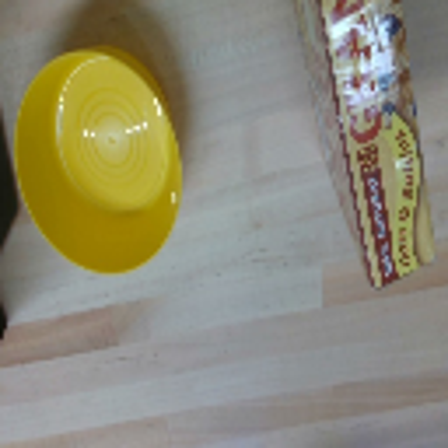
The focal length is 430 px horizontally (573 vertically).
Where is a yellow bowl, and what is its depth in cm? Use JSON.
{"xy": [96, 162], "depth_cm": 34.9}
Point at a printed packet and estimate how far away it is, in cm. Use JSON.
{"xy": [372, 131], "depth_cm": 21.8}
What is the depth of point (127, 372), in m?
0.433
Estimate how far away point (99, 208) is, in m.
0.361
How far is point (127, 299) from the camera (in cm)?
40.1
